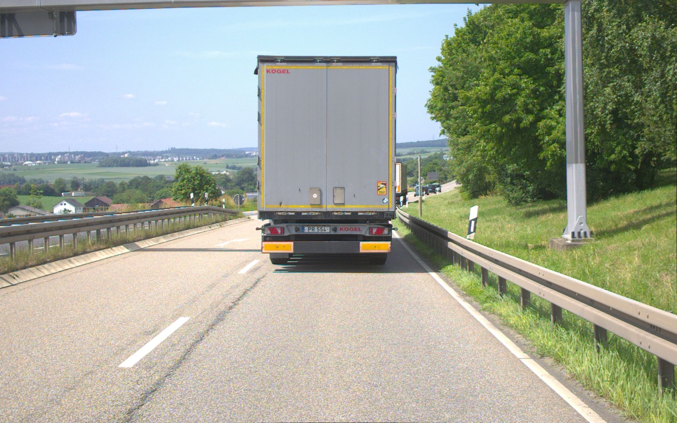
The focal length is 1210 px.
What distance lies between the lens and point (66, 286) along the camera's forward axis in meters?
19.5

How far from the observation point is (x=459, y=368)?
1065cm

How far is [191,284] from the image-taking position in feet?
64.8

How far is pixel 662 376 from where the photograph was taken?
8.47m

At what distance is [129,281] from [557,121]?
86.8ft

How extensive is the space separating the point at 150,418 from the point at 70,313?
287 inches

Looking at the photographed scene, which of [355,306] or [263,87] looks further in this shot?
[263,87]

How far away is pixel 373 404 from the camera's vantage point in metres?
8.78

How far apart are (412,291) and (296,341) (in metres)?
6.37

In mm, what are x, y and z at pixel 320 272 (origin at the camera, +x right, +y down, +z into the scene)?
(-300, 1210, 22647)

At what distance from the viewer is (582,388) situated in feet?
31.2

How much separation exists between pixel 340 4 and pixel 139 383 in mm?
19967

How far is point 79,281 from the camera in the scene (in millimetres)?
20606

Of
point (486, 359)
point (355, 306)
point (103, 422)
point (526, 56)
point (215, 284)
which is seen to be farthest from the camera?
point (526, 56)

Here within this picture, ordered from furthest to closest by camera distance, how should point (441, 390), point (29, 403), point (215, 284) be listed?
point (215, 284)
point (441, 390)
point (29, 403)

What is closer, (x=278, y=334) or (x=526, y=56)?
(x=278, y=334)

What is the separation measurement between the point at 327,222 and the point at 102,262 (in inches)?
194

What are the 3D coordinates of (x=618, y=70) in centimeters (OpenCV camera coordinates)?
(729, -350, 3121)

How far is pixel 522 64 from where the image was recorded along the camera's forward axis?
45552 mm

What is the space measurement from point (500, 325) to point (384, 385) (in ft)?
15.6

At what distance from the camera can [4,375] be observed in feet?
33.1

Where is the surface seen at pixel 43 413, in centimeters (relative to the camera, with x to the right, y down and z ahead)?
(-205, 143, 846)

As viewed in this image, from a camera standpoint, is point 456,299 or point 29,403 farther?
point 456,299
